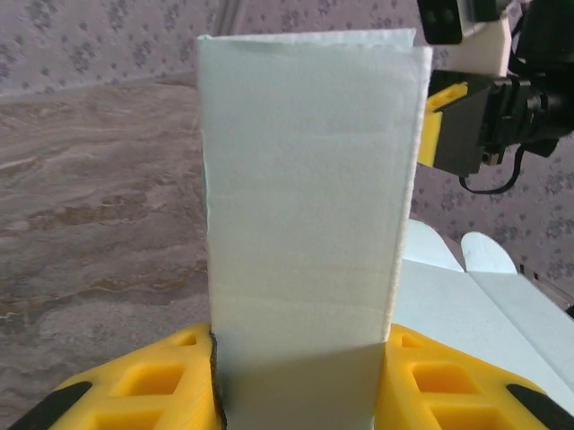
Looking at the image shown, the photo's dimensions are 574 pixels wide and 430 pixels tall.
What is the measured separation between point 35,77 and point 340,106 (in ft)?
1.963

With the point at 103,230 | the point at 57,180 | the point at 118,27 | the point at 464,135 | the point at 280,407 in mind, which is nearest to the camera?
the point at 280,407

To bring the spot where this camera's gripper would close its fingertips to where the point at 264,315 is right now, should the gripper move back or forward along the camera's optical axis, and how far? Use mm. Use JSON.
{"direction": "back", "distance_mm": 19}

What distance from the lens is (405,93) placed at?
0.060 metres

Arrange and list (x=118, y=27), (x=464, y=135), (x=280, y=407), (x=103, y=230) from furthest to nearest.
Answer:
(x=118, y=27) → (x=103, y=230) → (x=464, y=135) → (x=280, y=407)

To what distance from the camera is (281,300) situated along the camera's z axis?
73 mm

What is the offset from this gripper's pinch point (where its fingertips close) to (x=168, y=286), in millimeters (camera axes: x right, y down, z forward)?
(-123, 35, 254)

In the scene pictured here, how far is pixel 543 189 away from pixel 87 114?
0.746 metres

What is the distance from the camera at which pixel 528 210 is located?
0.635m

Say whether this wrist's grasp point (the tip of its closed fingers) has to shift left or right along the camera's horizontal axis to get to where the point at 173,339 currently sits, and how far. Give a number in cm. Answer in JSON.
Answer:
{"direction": "left", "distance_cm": 2.9}

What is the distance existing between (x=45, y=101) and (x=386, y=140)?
0.565 meters

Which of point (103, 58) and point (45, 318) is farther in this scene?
point (103, 58)

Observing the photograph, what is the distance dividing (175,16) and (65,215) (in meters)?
0.463

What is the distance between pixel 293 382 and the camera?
0.260ft

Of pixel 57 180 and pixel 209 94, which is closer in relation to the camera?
pixel 209 94

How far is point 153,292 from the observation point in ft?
1.102

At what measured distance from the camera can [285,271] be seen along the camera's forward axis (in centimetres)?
7.1

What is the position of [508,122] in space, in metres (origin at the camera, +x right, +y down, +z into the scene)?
(0.147, -0.063, 0.236)

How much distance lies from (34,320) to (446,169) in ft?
1.084

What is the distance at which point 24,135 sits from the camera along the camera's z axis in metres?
0.417

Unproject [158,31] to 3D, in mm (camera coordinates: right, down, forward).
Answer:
(-240, -332, 630)

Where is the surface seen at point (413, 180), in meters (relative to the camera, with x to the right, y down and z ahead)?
(0.023, -0.007, 0.065)

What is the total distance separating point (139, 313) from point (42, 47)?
41.4 cm

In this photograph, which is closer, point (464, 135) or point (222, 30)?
point (464, 135)

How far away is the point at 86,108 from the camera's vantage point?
1.647ft

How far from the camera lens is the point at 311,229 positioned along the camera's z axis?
2.67 inches

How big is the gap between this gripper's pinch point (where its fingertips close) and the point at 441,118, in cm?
17.7
